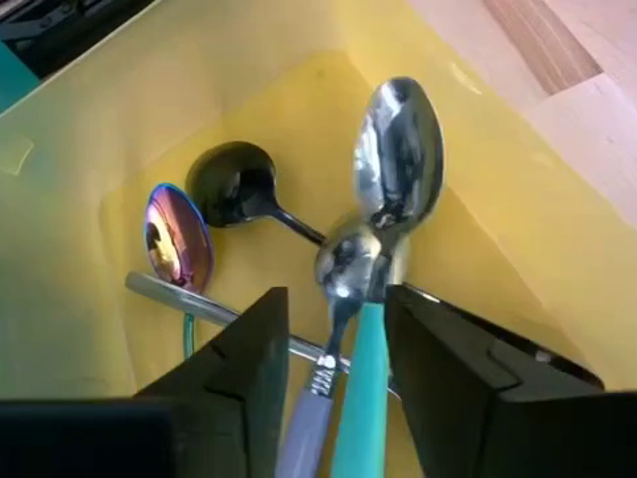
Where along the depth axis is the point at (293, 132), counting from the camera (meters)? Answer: Approx. 0.217 m.
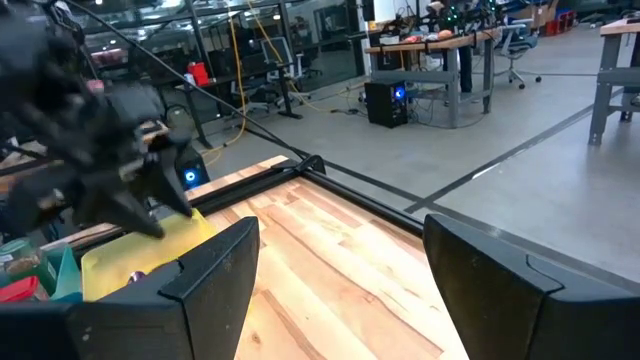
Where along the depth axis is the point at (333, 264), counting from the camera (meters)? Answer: Approx. 0.497 m.
